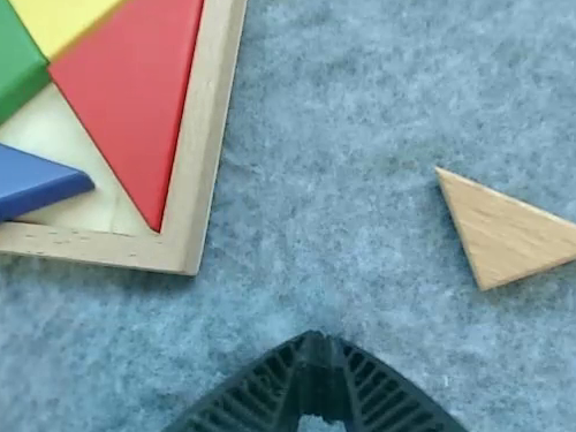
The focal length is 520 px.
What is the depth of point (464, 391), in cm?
13.2
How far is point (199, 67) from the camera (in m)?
0.154
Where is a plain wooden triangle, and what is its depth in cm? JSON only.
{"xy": [516, 230], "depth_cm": 12.7}
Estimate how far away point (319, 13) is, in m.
0.159
